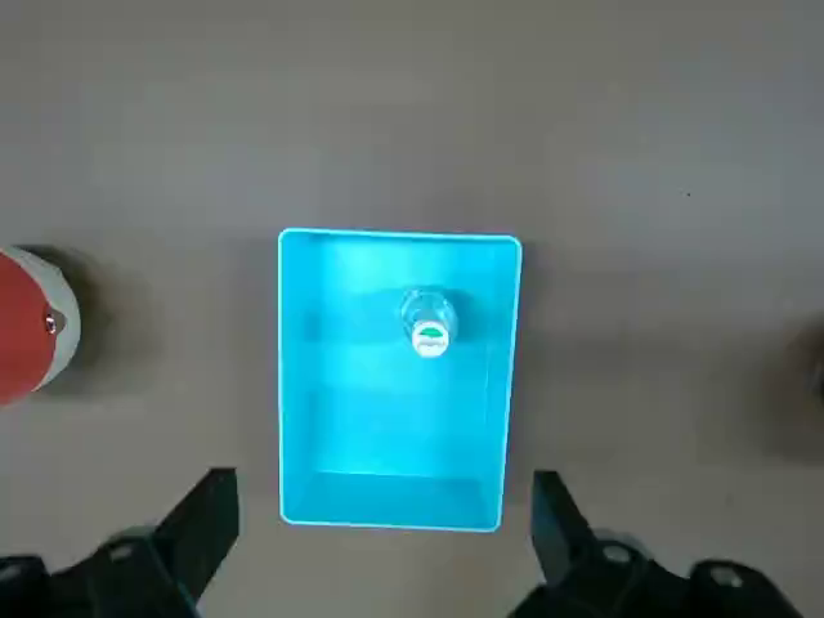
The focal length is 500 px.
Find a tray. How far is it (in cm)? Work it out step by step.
Location: (336, 424)
Edge pixels: (390, 526), (401, 232)
Size in the image = sqrt((401 - 390)**2 + (526 - 232)**2) = 294 px
Actual size ~ 34.2 cm
Distance = focal length * actual size / size in the image = 500 * 34.2 / 294 = 58.2 cm
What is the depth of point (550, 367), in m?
0.619
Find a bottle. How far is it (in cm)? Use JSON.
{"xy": [428, 323], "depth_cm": 43.1}
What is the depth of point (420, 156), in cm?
57.6
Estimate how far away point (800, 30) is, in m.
0.549
